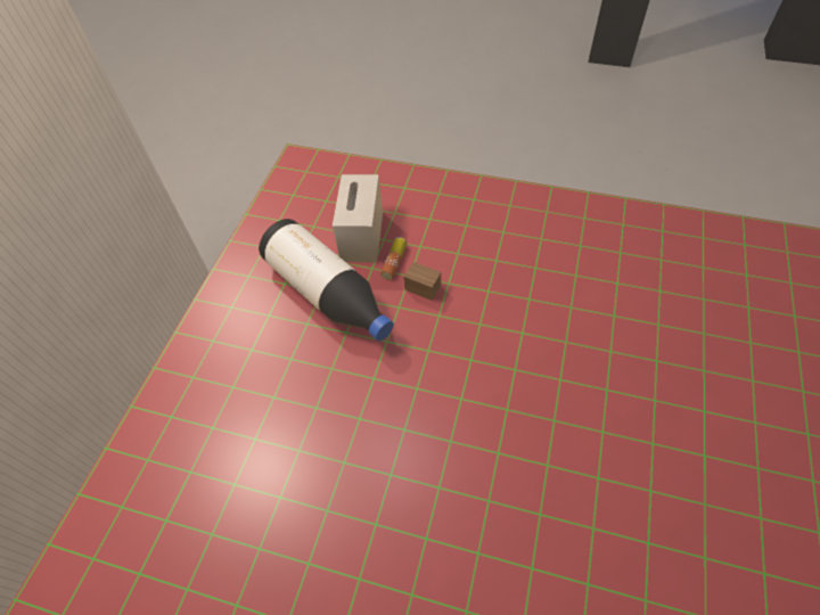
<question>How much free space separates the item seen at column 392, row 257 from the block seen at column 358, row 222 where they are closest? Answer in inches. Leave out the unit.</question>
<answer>0.6</answer>
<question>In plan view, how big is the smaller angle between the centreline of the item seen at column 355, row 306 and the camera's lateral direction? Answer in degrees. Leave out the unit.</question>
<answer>46</answer>
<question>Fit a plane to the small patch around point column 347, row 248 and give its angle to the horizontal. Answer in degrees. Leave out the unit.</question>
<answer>90</answer>
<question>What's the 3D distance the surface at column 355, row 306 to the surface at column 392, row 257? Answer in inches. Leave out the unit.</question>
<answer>4.8</answer>
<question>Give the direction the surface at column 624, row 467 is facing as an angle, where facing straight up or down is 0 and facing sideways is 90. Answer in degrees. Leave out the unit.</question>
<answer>0</answer>
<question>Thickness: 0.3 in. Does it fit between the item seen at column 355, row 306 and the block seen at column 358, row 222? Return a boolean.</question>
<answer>True</answer>
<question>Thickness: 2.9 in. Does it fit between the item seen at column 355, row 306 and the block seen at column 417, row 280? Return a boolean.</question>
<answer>False</answer>
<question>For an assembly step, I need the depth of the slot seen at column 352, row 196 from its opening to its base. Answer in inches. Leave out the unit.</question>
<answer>0.9</answer>
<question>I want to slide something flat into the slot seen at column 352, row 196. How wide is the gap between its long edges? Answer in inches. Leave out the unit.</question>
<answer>0.5</answer>
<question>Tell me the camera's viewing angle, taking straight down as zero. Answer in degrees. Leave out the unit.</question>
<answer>35</answer>
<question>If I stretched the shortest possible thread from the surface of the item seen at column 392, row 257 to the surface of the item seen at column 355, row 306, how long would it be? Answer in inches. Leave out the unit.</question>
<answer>1.5</answer>
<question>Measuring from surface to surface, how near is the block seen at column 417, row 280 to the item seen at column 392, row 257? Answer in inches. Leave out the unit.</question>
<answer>0.8</answer>
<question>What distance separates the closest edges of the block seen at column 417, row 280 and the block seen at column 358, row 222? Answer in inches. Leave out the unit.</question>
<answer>2.3</answer>
